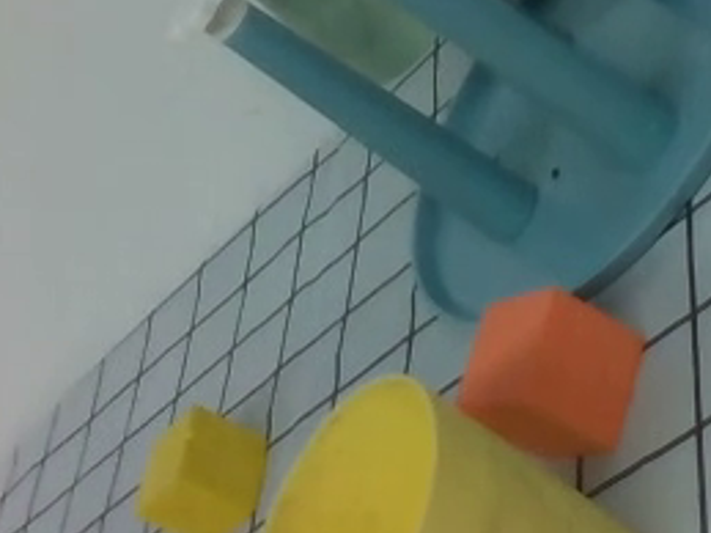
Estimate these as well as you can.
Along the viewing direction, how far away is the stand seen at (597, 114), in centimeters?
I'd estimate 45 centimeters.
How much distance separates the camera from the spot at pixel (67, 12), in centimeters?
The spot at pixel (67, 12) sits about 65 centimeters away.
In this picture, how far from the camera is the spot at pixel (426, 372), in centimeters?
The depth is 52 centimeters.
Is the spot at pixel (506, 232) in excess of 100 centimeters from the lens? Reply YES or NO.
NO
